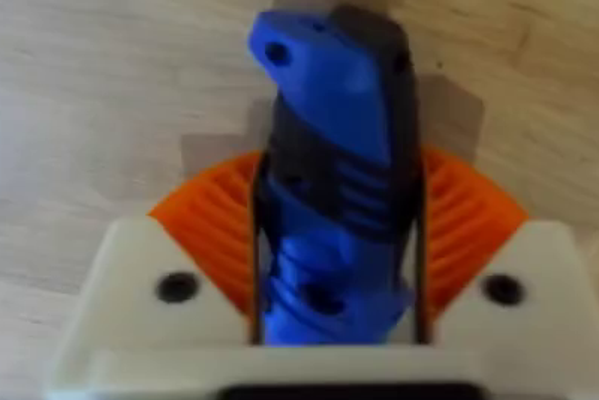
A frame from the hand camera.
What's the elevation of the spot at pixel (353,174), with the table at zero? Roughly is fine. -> Around 49 millimeters.
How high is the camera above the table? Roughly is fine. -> Around 165 millimeters.
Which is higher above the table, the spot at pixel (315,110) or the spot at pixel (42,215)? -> The spot at pixel (315,110).
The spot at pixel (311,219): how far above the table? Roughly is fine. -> Around 51 millimeters.
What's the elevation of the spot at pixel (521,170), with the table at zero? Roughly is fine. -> Around 0 millimeters.
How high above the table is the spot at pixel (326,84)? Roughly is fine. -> Around 43 millimeters.
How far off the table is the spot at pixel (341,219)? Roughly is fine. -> Around 52 millimeters.
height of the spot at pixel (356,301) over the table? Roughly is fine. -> Around 53 millimeters.
